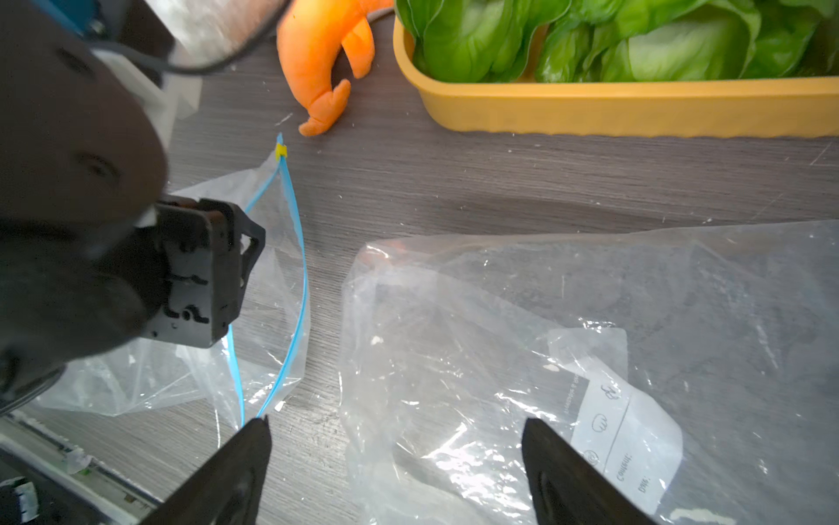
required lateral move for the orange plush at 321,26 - Left.
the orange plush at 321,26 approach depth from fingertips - 25 centimeters.
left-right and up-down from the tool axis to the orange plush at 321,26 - 7 centimeters to the left, then 15 centimeters up.
